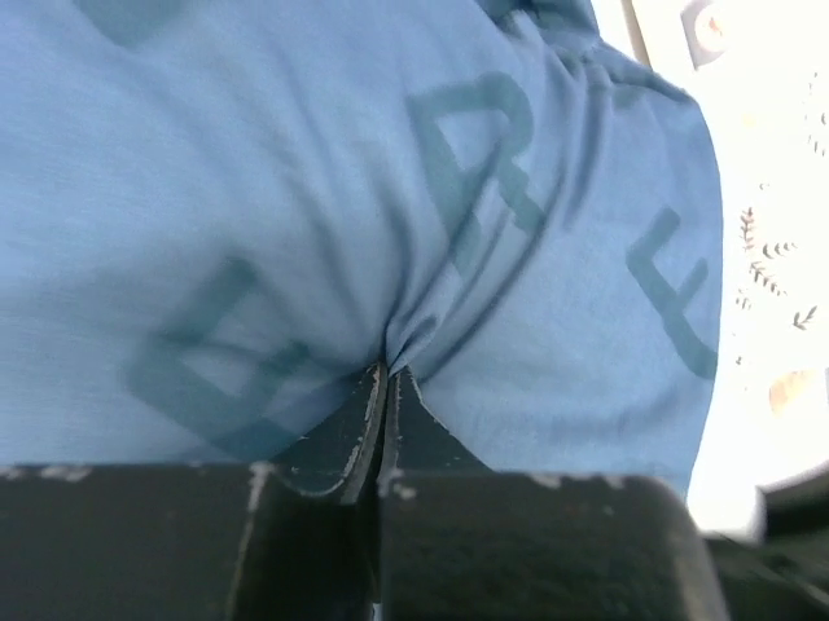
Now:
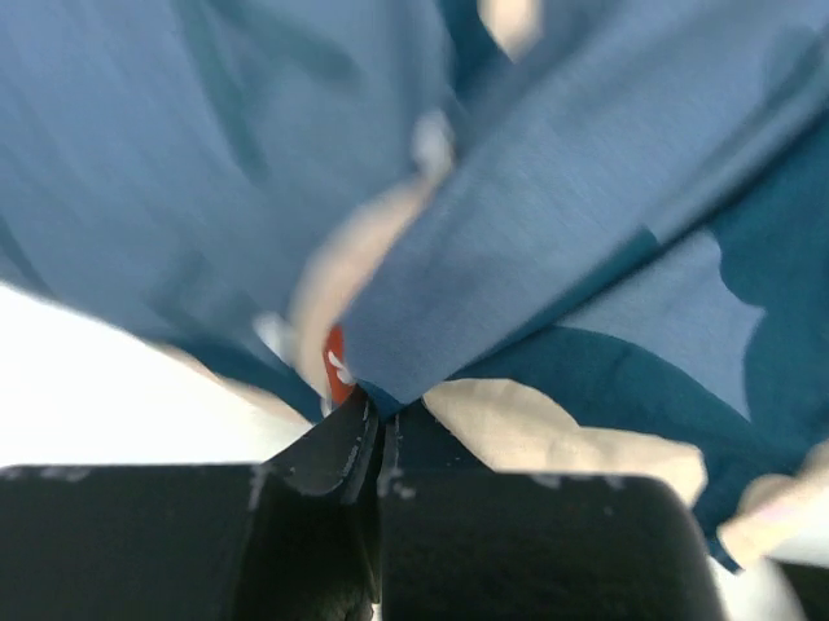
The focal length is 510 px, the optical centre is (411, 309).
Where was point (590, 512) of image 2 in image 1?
on the gripper
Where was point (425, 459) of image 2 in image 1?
on the gripper
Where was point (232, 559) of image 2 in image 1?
on the gripper
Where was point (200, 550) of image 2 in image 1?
on the gripper
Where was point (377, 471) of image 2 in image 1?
on the gripper
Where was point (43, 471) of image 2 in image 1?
on the gripper
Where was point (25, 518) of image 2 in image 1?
on the gripper
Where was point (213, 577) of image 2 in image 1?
on the gripper
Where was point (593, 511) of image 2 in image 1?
on the gripper
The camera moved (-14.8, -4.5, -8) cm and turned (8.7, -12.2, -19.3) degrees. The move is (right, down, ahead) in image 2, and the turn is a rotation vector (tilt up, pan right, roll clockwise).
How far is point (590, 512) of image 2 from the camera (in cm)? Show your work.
Same point in image 1: it moves with the camera, so can't triangulate
Depth by eye ≈ 3.1 cm
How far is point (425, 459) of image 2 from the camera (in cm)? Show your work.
Same point in image 1: it moves with the camera, so can't triangulate
Depth by eye ≈ 7.8 cm
